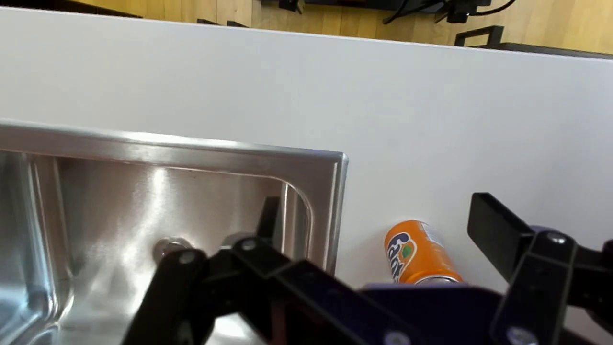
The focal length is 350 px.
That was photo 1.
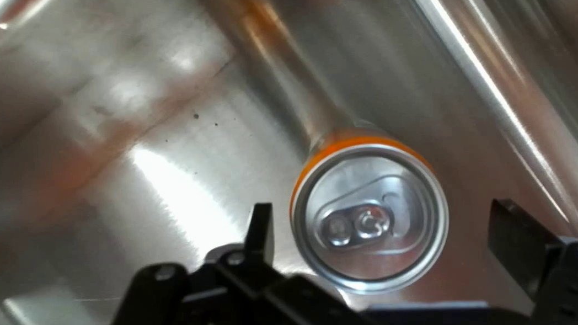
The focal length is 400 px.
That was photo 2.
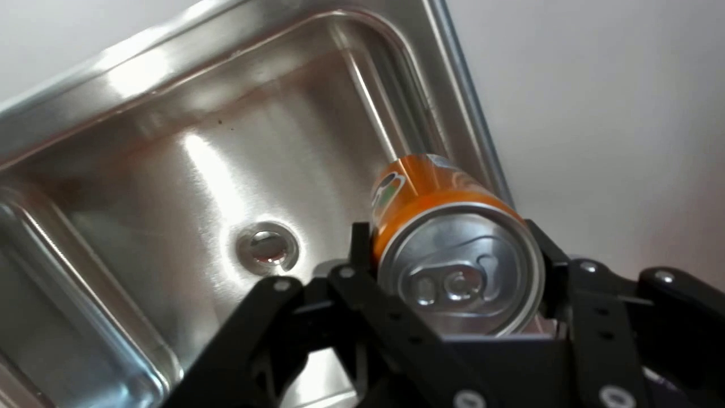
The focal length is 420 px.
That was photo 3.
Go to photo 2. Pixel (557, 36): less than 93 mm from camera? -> No
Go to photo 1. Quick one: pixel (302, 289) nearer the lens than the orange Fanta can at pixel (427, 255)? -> Yes
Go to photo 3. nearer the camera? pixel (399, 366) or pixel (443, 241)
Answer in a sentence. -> Comparing pixel (399, 366) and pixel (443, 241), the smaller distance from the camera belongs to pixel (399, 366).
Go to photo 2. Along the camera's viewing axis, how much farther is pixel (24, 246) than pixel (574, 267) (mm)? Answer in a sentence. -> Compared with pixel (574, 267), pixel (24, 246) is farther from the lens by 136 mm.
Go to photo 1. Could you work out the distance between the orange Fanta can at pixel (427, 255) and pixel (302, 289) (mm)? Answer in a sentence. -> The distance separating the orange Fanta can at pixel (427, 255) and pixel (302, 289) is roughly 256 mm.
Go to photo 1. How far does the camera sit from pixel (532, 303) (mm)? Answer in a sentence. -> The camera sees pixel (532, 303) at a depth of 81 mm.
